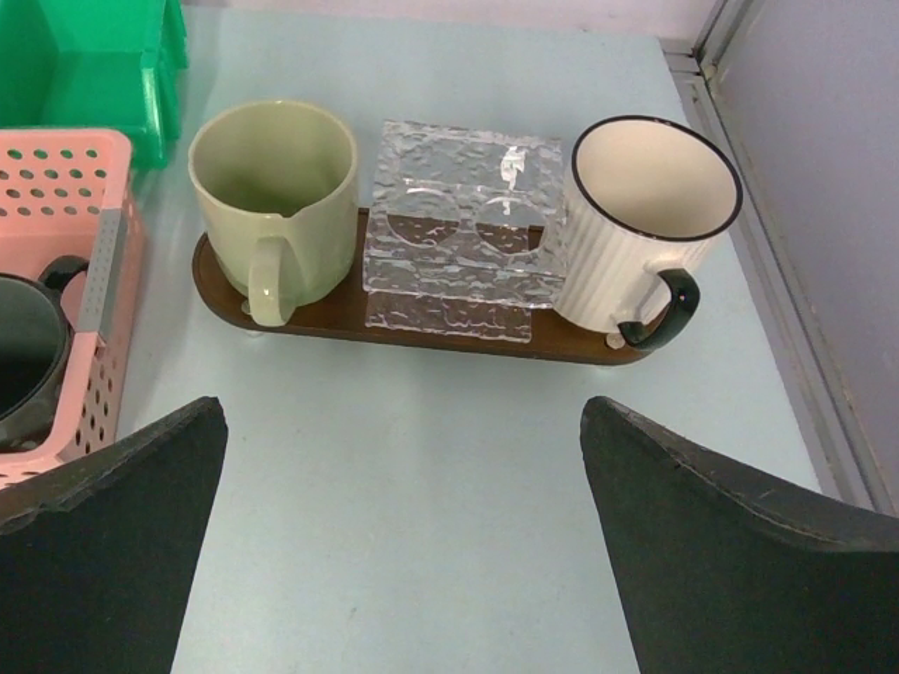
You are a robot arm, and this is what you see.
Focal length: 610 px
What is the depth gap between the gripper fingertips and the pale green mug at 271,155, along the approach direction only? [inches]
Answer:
8.8
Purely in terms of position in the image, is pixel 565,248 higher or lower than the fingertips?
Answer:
Higher.
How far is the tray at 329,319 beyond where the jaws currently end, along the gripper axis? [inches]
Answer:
6.2
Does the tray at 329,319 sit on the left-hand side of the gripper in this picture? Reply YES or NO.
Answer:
YES.
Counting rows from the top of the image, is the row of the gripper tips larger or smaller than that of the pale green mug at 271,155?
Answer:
Larger.
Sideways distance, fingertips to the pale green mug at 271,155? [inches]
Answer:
left by 3.0
